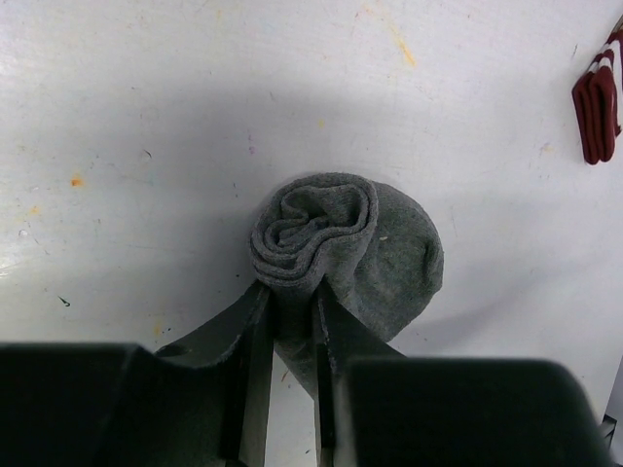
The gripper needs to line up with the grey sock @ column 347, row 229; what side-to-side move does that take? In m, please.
right by 0.019 m

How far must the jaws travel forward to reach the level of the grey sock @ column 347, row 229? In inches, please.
0.2 in

